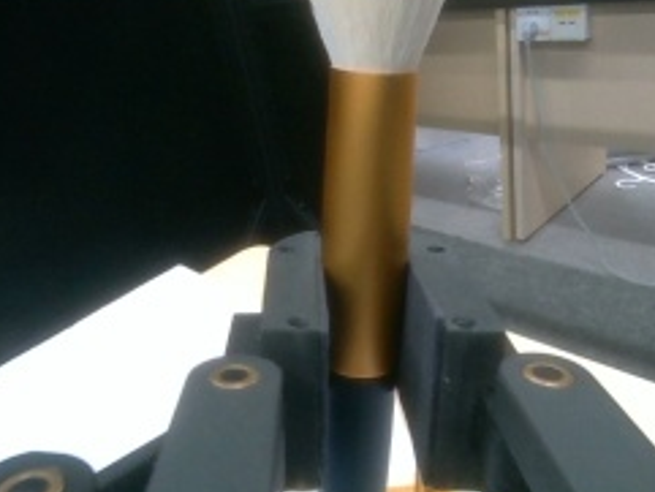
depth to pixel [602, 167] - 6.7 ft.
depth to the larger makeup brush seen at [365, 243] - 0.3 ft.
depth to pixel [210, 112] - 4.5 ft.
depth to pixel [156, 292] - 1.8 ft.
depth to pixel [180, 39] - 4.2 ft.
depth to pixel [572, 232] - 5.9 ft.
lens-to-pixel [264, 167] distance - 4.9 ft.
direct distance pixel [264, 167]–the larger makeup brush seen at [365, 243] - 4.6 ft.
